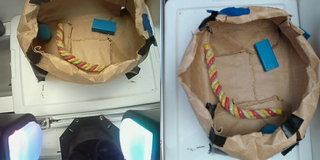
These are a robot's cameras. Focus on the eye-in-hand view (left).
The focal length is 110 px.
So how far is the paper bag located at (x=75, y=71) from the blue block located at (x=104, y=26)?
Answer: Somewhere around 18.9 centimeters.
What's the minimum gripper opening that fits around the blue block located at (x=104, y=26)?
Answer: Around 3.5 centimeters across.
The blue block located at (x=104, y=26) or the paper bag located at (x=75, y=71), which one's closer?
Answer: Going with the paper bag.
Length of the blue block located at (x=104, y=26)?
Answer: I'd guess 6.2 centimeters.
